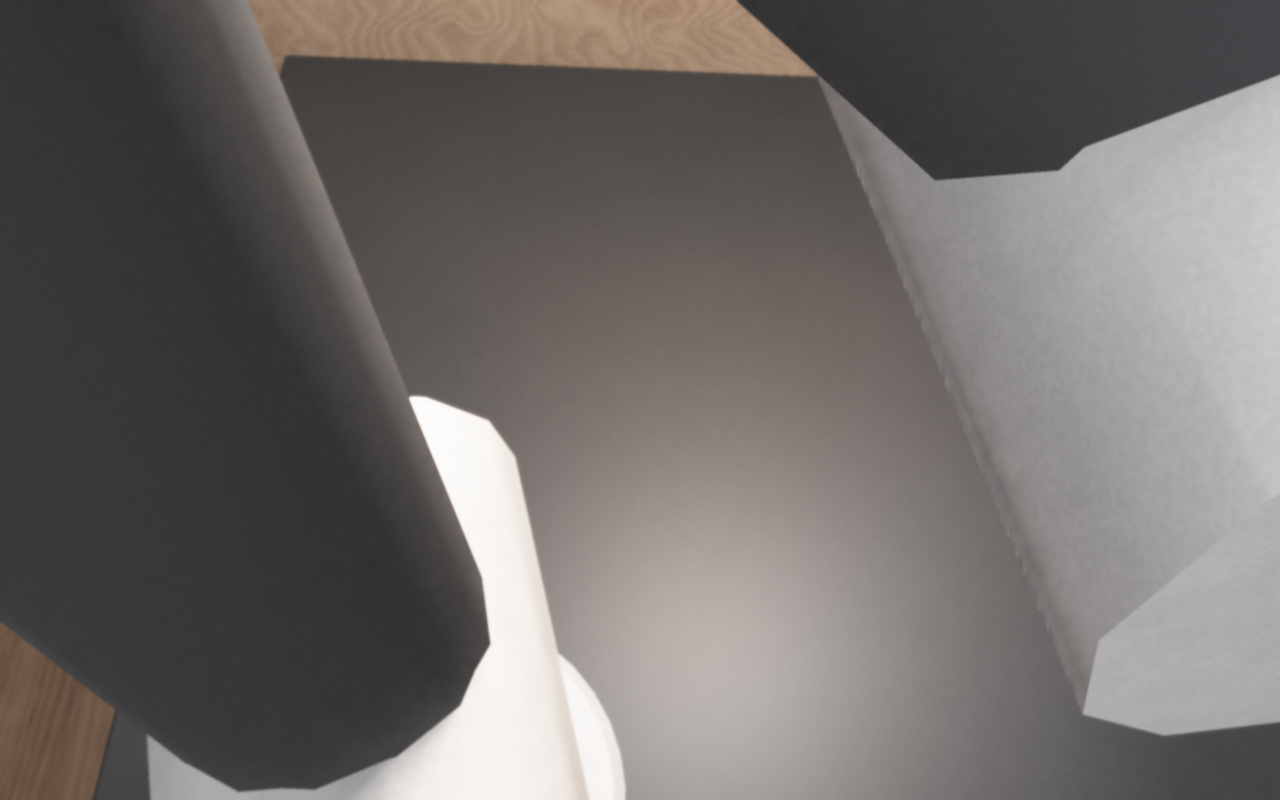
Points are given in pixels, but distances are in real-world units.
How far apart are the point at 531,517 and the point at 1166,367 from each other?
1.547 ft

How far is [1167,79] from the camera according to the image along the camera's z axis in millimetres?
98

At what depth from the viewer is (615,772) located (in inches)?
18.67

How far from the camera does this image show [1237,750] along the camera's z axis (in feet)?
1.679

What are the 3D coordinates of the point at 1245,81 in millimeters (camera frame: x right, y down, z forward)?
(43, -23, 97)

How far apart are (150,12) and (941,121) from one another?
83mm

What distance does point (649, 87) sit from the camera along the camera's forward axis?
2.244 feet

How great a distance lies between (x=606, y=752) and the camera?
0.476 metres

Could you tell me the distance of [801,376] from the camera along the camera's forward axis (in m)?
0.596

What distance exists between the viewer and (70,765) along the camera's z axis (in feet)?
3.678

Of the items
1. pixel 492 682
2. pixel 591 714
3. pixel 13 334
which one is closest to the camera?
pixel 13 334

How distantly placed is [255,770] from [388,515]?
3.18 inches

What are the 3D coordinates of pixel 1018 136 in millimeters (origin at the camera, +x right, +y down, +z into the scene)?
(30, -21, 108)

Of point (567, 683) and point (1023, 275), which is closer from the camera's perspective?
point (1023, 275)

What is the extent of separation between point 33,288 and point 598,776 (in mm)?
361

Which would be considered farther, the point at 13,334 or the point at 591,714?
the point at 591,714

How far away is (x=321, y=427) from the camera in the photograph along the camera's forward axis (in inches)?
8.12

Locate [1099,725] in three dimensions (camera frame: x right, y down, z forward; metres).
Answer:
(0.175, 0.124, 0.517)

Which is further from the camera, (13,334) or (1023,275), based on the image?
(13,334)

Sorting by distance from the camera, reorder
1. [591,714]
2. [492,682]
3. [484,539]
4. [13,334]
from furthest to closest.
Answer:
[591,714]
[484,539]
[492,682]
[13,334]

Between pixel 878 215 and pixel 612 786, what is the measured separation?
1.144 ft

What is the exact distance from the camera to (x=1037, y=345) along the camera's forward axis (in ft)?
0.380

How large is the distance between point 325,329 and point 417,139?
1.590 ft
